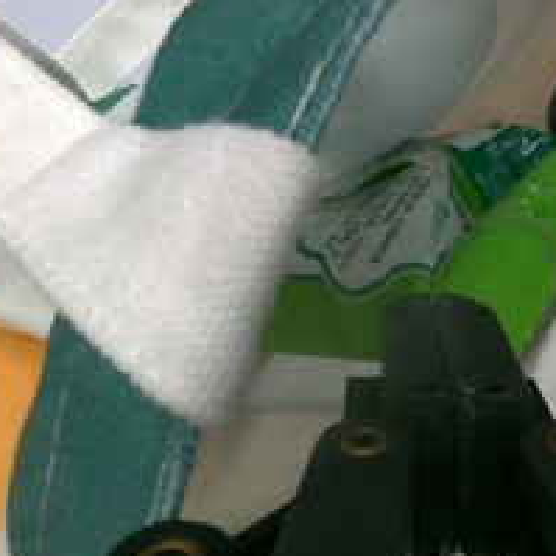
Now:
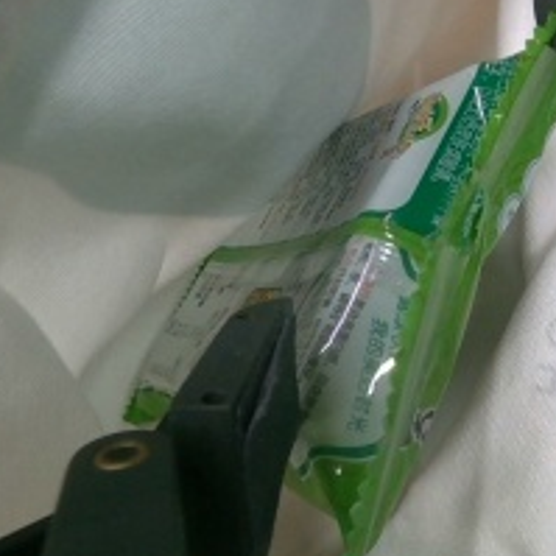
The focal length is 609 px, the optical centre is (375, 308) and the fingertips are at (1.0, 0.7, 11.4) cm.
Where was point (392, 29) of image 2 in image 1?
[485, 79]
